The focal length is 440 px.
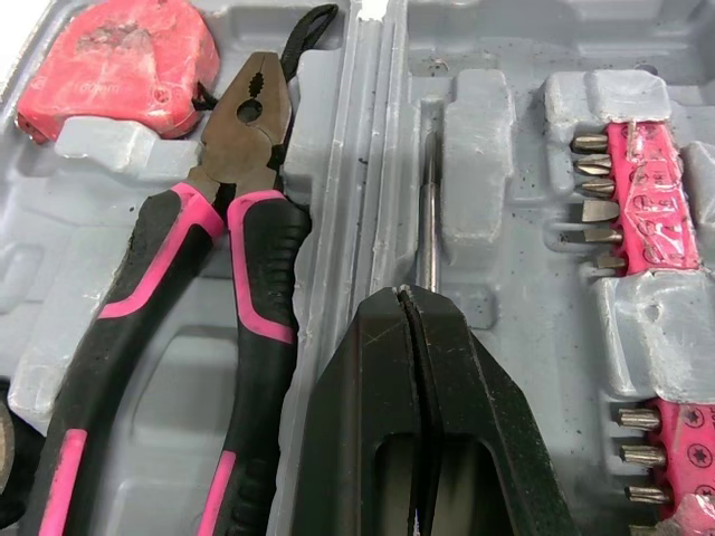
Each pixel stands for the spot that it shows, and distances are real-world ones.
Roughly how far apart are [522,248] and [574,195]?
2.3 cm

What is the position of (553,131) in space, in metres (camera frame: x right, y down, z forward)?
(0.060, -0.040, 0.132)

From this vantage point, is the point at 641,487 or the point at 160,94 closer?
the point at 641,487

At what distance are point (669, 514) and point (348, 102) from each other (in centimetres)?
13.4

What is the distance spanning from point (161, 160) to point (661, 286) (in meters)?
0.145

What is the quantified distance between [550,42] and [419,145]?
0.220 ft

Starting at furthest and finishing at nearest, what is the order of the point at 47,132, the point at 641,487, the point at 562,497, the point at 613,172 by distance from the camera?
1. the point at 47,132
2. the point at 613,172
3. the point at 641,487
4. the point at 562,497

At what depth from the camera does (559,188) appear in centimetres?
12.8

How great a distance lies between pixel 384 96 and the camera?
0.139m

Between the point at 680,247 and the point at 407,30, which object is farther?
the point at 407,30

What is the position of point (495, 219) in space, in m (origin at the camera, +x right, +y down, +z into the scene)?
(0.038, -0.012, 0.121)

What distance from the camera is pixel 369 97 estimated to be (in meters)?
0.140

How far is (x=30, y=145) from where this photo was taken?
0.477ft

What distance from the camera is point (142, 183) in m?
0.136

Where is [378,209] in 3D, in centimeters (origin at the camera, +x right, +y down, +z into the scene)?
(0.6, -1.5, 12.3)

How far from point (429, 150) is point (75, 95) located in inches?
4.63

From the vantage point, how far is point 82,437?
0.101 meters

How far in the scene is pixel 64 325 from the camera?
11.8 cm

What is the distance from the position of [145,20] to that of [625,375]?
0.184 m

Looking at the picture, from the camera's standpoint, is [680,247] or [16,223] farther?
[16,223]

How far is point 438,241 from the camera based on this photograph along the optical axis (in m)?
0.122

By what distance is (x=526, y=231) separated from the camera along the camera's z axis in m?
0.125

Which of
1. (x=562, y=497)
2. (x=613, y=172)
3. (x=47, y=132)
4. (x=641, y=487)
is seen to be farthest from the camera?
(x=47, y=132)
